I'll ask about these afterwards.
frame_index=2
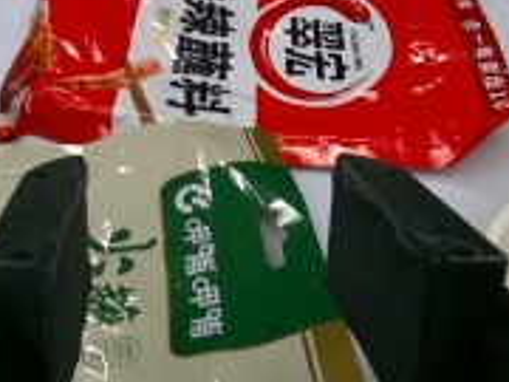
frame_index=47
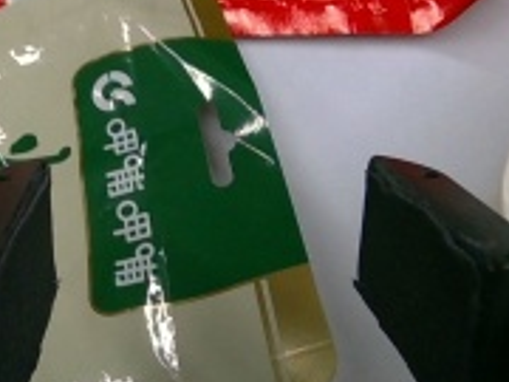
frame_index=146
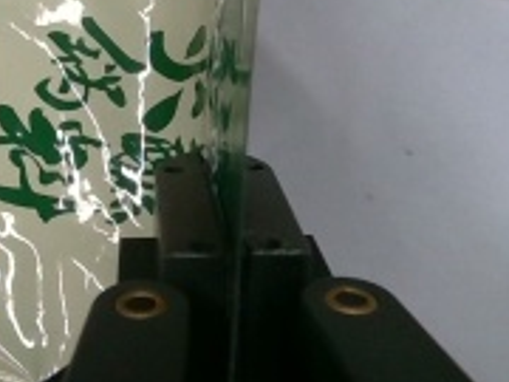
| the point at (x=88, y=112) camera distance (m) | 0.129 |
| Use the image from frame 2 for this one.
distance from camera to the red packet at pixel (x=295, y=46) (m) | 0.290 |
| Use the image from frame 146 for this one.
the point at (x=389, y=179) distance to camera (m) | 0.138 |
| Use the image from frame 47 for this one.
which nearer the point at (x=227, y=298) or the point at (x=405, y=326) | point at (x=405, y=326) |
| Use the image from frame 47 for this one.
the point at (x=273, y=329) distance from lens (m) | 0.127 |
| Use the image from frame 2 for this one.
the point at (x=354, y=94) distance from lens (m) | 0.267 |
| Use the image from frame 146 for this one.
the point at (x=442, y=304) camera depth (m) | 0.132 |
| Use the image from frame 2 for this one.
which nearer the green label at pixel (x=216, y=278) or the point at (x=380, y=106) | green label at pixel (x=216, y=278) |
